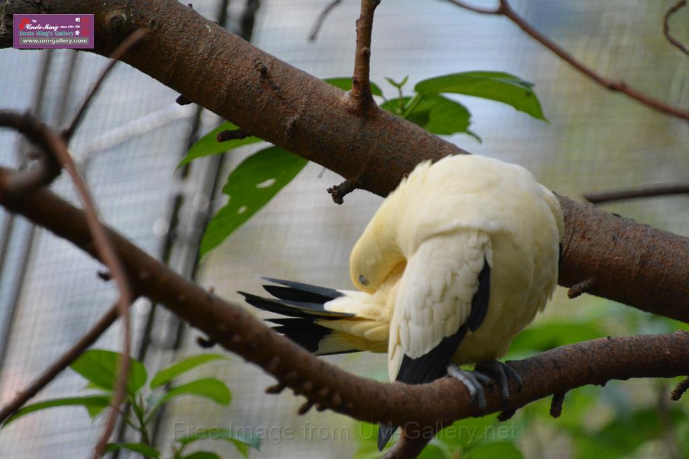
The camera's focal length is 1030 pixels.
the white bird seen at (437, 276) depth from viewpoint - 90.8 centimetres
